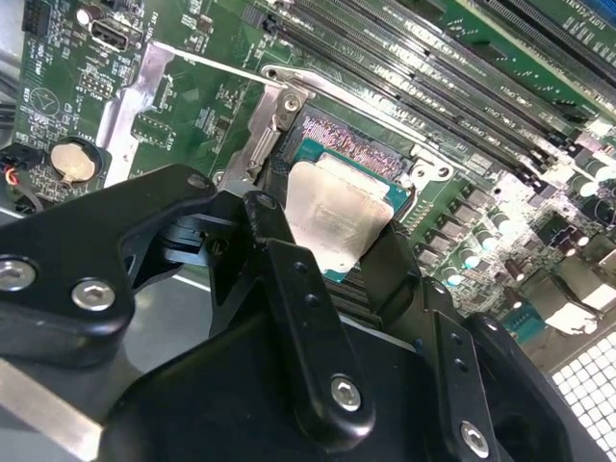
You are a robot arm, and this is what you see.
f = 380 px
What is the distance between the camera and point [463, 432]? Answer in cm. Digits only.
6.7

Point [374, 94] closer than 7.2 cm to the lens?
No.

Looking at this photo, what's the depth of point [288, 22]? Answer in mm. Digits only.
151

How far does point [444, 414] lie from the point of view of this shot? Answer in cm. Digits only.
7.0

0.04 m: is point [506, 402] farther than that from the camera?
Yes.

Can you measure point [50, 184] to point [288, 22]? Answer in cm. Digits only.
14.4

